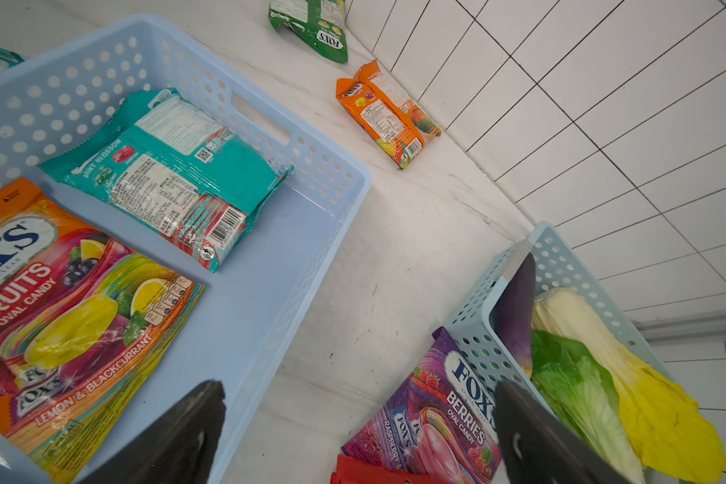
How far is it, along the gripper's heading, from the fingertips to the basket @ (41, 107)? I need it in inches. around 6.5 inches
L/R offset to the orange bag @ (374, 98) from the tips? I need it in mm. 21 millimeters to the right
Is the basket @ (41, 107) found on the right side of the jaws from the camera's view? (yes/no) no
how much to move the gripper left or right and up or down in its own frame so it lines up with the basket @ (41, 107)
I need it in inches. 9.6 inches to the left and 3.0 inches up
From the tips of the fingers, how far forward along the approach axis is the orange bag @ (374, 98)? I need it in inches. around 16.4 inches
